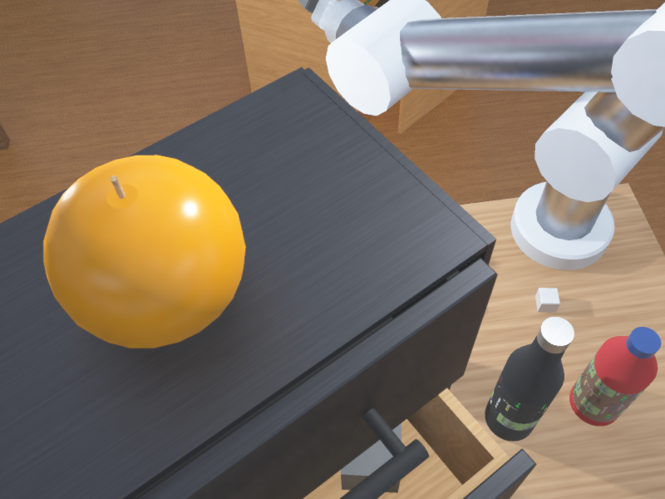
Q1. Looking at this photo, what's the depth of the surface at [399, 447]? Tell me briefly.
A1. Its depth is about 12.9in.

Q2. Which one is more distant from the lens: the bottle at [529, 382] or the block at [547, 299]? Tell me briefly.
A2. The block sits farther back.

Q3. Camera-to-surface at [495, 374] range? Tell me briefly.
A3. Maybe 33.1in.

